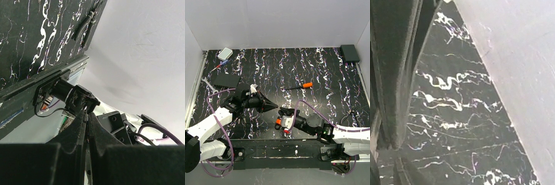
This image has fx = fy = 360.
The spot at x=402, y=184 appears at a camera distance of 4.3 in.
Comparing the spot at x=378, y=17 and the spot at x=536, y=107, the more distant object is the spot at x=536, y=107.
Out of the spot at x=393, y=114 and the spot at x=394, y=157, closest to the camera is the spot at x=393, y=114.
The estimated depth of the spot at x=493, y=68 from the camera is 31.0 in.
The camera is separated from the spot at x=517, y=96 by 29.9 in.
